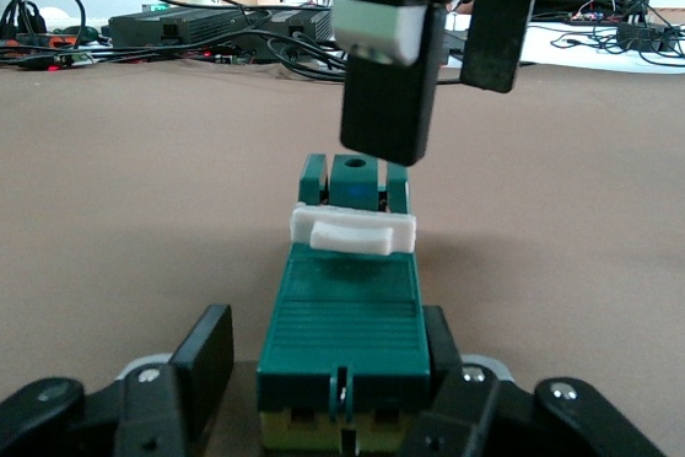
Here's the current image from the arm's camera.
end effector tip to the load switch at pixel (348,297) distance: 1.3 inches.
